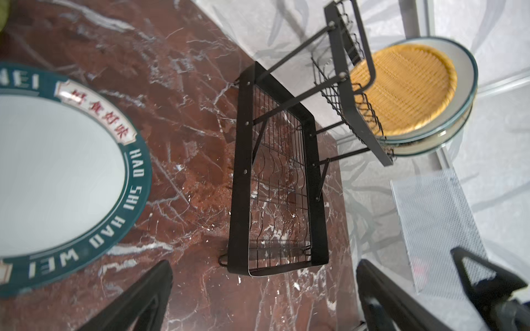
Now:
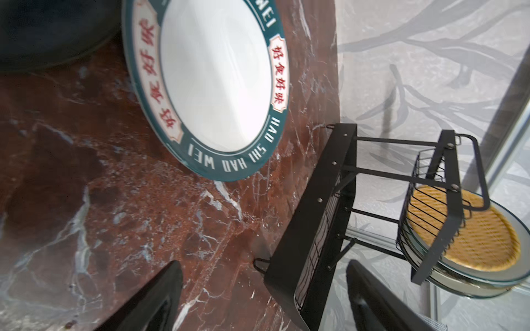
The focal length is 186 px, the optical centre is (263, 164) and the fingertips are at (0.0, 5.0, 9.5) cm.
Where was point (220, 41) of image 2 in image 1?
out of view
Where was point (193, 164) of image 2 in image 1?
[45, 278]
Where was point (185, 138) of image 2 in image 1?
[18, 266]
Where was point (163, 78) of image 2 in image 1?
out of view
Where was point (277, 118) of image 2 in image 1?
[135, 148]
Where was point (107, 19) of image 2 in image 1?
out of view
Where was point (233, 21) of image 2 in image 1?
out of view
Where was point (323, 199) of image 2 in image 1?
[247, 169]
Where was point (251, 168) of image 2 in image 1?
[132, 217]
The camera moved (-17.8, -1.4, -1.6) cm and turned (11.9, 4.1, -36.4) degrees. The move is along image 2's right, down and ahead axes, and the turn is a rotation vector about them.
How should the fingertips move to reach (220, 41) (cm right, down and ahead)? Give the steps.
Match in image 1: out of view, so can't triangulate
Estimated depth ≈ 18.1 cm
Right of the camera ≈ -4.2 cm
Down from the camera ≈ -11.3 cm
Offset = (right, down, depth) - fingertips = (-4.2, -11.3, 18.1) - (0.0, 5.0, 9.5) = (-4.2, -16.3, 8.6) cm
Would closing now pinch that exact spot? no
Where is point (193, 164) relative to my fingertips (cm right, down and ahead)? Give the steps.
Match in image 1: (45, 278)
Lens distortion: small
Corrected for the turn = (45, 278) rotated by (-11.9, -4.1, 36.4) degrees = (-52, 154)
Disparity in x = -52 - 193 = -245 px
Pixels from centre = -52 - 263 = -315 px
Depth = (focal length · move right - pixels from centre · move ahead) / disparity = (186 · (-17.8) - (-315) · (-1.6)) / (-245) = (-3310.8 - 504) / (-245) = -3814.8 / (-245) = 15.6 cm
Right of the camera = (x - centre x) · depth / focal length = (193 - 263) · 15.6 / 186 = -5.9 cm
Down from the camera = (y - centre y) · depth / focal length = (164 - 164) · 15.6 / 186 = 0.0 cm
Offset = (right, down, depth) - fingertips = (-5.9, 0.0, 15.6) - (0.0, 5.0, 9.5) = (-5.9, -5.0, 6.1) cm
Would closing now pinch that exact spot? no
